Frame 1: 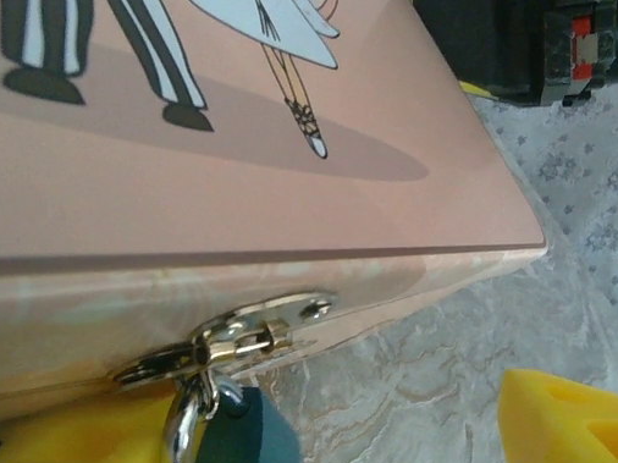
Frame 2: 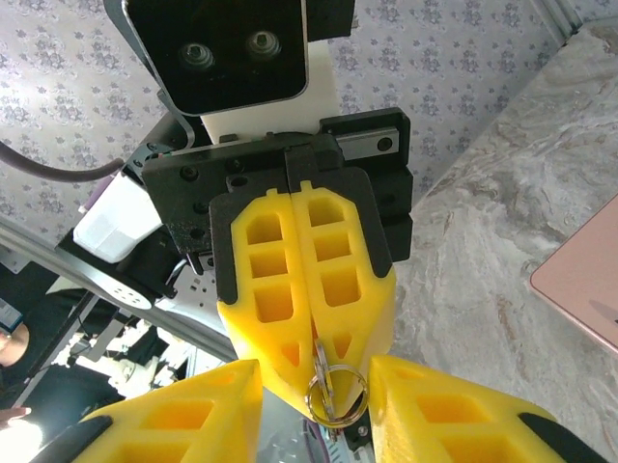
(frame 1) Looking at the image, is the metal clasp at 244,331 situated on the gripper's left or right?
left
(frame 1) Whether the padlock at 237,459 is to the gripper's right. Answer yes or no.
no
